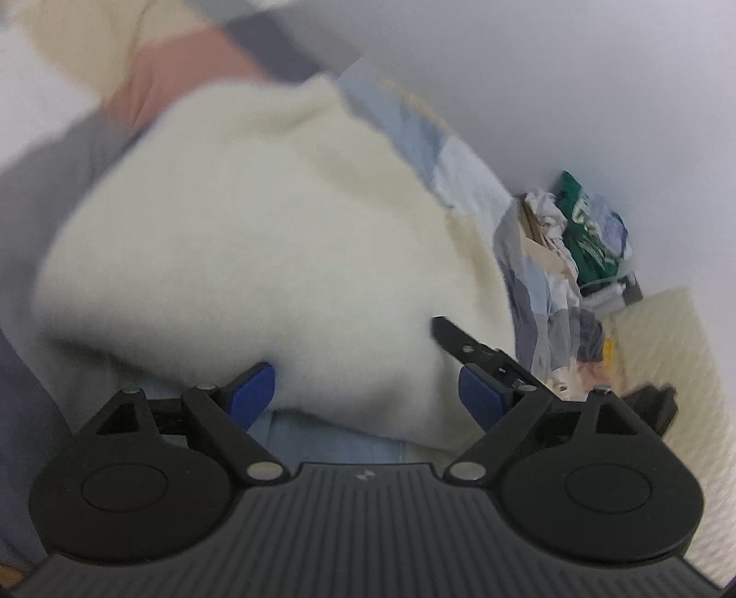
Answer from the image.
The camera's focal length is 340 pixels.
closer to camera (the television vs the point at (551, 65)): No television visible
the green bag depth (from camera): 113.2 centimeters
